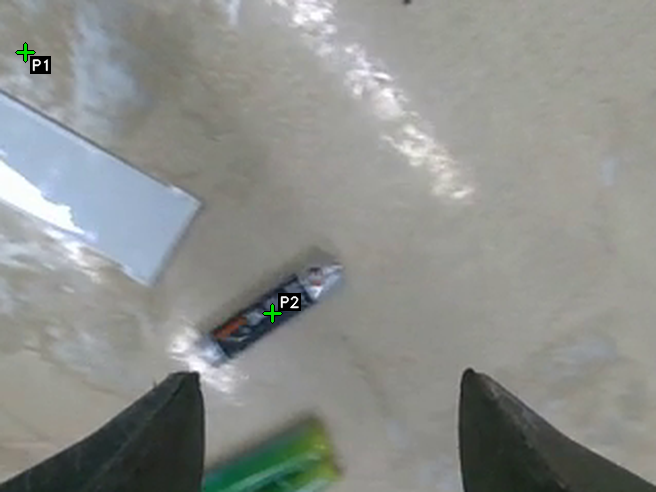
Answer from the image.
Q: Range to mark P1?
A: 19.0 centimetres
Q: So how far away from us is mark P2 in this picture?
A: 22.0 centimetres
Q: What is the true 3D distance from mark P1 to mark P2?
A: 8.9 centimetres
